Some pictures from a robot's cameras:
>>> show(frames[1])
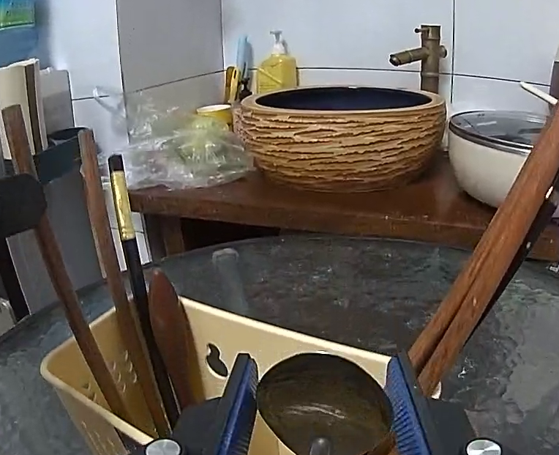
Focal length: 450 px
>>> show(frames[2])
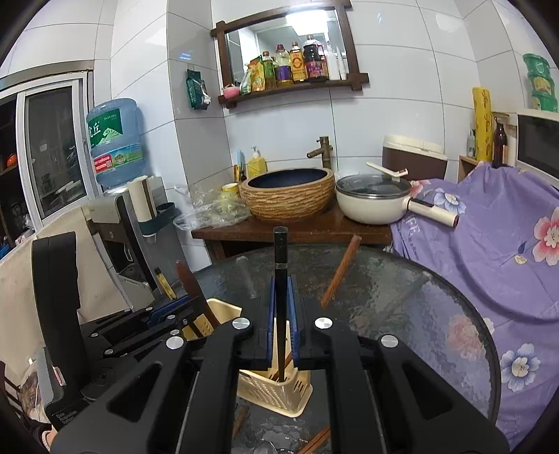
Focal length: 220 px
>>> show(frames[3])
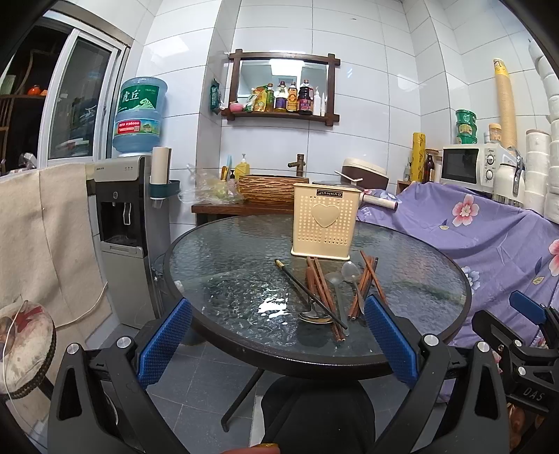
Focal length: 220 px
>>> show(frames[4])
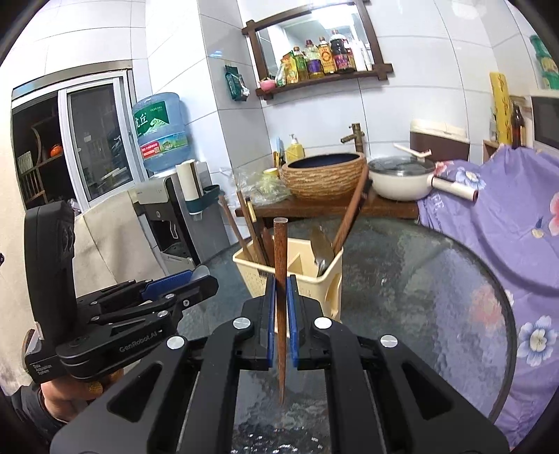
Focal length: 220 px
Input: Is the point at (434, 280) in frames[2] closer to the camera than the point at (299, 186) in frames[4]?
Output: yep
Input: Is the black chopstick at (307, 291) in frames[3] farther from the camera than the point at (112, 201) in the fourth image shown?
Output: nope
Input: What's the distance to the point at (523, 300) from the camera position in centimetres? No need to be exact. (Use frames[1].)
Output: 44
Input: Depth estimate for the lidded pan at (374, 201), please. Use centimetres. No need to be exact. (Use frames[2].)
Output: 62
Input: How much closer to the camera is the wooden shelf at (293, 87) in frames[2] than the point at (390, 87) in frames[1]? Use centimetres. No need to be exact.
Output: 18
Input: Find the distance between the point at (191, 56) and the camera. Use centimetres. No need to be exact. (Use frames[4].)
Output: 77
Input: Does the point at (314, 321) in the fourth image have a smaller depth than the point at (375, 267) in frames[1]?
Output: yep
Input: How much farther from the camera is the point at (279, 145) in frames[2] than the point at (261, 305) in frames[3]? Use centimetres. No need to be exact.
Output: 78
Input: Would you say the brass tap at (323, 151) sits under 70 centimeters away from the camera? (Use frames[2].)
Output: nope
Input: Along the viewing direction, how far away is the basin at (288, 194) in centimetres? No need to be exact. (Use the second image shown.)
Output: 72
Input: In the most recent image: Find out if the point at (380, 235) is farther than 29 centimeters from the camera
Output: yep
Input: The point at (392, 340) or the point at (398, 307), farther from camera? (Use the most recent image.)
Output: point at (398, 307)
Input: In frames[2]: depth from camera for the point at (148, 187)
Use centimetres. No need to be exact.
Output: 71
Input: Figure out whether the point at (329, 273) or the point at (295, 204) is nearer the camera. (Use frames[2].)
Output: point at (329, 273)
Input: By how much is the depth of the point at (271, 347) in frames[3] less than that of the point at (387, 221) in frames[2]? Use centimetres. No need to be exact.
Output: 44
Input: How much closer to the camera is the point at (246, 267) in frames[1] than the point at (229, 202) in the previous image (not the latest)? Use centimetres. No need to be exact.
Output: 50
